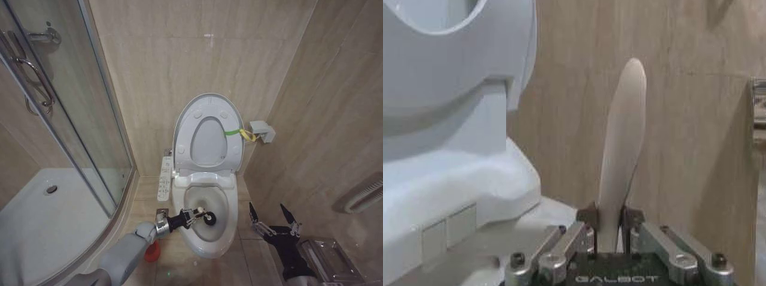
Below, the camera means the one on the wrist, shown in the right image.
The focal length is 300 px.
What's the z-distance of pixel (438, 244) from the camera in metres? Number only.
0.348
What's the z-distance of pixel (645, 270) from the camera in metres? Number only.
0.126
What's the z-distance of pixel (572, 57) from the camera in metres? Number only.
0.790
What's the z-distance of pixel (405, 7) from the camera in metres? Number only.
0.370
What's the z-distance of pixel (496, 14) from the camera in metres? Number only.
0.409
What's the z-distance of pixel (648, 166) from the camera in metres? Number only.
0.744
